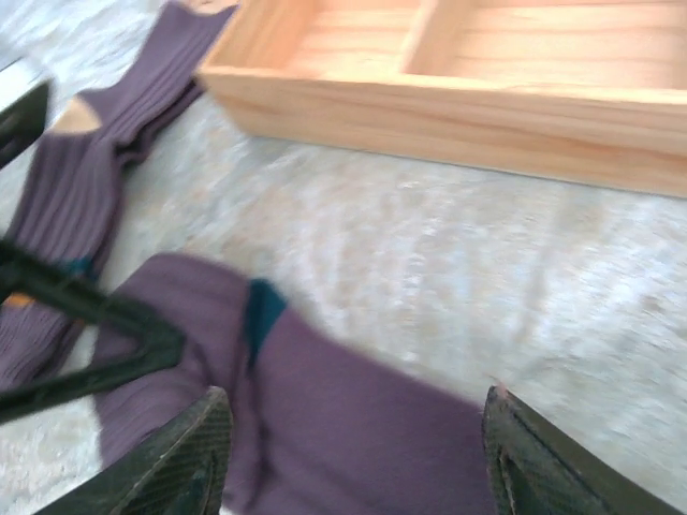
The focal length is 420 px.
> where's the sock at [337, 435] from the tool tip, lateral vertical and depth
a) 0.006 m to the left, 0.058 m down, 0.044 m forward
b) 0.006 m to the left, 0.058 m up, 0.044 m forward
a
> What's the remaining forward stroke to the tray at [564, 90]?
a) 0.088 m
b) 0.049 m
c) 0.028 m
a
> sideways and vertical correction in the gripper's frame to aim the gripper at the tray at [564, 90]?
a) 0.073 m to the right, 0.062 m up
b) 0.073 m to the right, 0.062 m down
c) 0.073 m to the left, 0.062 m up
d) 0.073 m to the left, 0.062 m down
a
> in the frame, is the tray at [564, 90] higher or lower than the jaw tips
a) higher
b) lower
a
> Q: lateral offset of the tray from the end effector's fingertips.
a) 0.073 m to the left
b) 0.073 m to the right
b
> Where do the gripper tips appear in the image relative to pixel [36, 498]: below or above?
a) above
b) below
a
